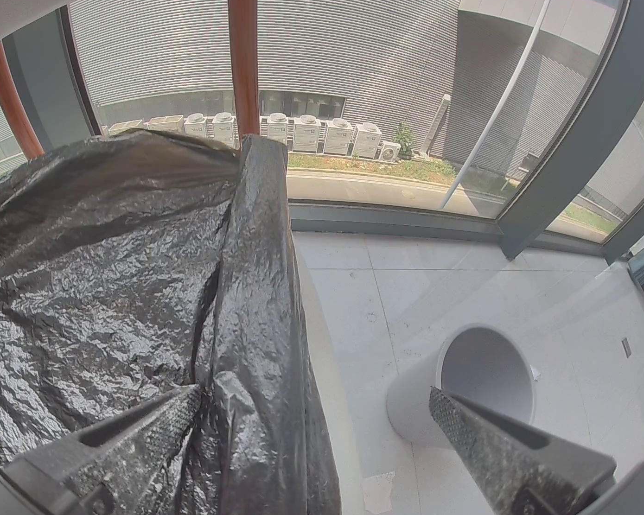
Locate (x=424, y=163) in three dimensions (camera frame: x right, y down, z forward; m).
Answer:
(0.298, -0.275, 0.659)

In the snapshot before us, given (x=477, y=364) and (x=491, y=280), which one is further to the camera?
(x=491, y=280)

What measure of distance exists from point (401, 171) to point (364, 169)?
114mm

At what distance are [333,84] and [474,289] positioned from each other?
71.8 centimetres

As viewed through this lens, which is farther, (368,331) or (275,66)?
(368,331)

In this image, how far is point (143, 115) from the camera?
0.425 meters

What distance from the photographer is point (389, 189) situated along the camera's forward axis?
0.722 m

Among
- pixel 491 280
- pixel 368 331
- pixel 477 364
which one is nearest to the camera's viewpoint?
pixel 477 364

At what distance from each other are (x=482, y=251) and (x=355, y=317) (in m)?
0.626

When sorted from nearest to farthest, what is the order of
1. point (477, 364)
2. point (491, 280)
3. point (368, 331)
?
point (477, 364)
point (368, 331)
point (491, 280)

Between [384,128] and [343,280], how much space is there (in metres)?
0.408

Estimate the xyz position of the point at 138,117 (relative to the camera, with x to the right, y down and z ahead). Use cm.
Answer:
(-41.6, -33.5, 42.6)

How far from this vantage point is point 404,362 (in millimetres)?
535

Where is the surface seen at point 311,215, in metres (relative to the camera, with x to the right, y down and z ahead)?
(-0.030, -0.123, 0.698)

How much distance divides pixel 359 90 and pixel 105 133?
2.023 ft

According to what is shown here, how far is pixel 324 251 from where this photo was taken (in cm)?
69.2

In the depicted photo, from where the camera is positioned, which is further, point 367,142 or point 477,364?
point 367,142

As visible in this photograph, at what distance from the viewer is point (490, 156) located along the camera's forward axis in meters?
0.649

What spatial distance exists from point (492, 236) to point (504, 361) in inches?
25.32

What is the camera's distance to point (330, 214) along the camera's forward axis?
2.347 feet

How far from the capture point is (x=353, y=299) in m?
0.615

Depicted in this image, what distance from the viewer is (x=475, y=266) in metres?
0.784

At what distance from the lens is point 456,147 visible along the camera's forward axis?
620 millimetres
